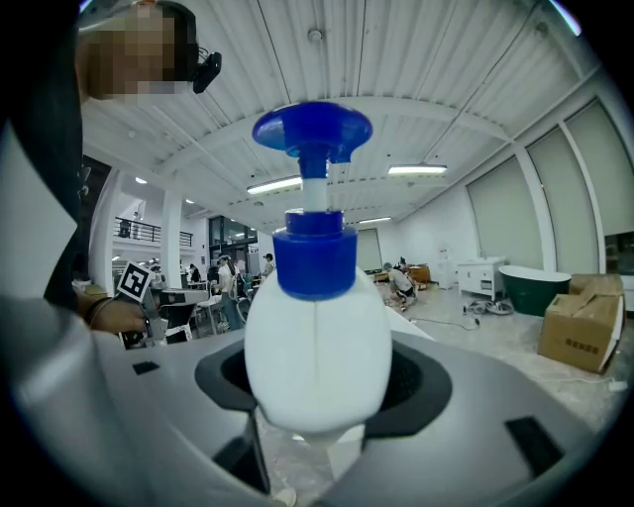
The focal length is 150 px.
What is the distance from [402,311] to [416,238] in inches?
134.99

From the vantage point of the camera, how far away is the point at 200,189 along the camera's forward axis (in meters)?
2.336

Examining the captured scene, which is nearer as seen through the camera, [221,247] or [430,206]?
[430,206]

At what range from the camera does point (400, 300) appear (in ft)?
10.462

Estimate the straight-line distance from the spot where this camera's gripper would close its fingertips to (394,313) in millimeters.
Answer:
1681

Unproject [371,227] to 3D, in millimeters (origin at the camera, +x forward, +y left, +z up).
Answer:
(6603, -2381, 1240)

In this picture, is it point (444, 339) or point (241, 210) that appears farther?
point (241, 210)

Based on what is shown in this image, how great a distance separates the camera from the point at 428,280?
4.396m

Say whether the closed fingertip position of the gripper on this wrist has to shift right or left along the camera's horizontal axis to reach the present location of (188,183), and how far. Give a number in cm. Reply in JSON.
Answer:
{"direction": "left", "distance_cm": 236.8}

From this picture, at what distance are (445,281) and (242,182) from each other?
5.420 meters

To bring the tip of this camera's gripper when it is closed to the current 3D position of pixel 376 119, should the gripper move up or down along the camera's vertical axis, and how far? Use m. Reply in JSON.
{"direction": "up", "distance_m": 1.791}

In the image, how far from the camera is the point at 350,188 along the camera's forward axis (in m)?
3.082

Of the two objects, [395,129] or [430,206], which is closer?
[395,129]

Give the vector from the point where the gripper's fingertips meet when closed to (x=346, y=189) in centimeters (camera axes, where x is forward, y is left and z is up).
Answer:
(298.7, -57.7, 146.9)

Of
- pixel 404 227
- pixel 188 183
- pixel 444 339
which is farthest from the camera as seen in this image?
pixel 404 227

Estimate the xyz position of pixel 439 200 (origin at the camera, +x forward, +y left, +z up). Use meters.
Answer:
(3.531, -3.462, 1.564)

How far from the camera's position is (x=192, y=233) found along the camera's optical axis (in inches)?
295.97

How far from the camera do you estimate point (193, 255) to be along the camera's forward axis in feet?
24.376

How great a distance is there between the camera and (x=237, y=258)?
7583 millimetres

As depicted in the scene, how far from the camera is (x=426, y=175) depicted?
2.832 m

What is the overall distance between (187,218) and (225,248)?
10.778 ft

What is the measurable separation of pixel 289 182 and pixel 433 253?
15.444 ft

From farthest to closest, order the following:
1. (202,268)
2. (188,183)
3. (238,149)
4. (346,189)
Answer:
(202,268)
(346,189)
(188,183)
(238,149)

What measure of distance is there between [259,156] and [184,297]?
2403mm

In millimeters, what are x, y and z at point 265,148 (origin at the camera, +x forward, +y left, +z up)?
(1792, 768, 1509)

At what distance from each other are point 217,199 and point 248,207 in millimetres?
776

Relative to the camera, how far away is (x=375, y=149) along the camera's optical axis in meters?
2.053
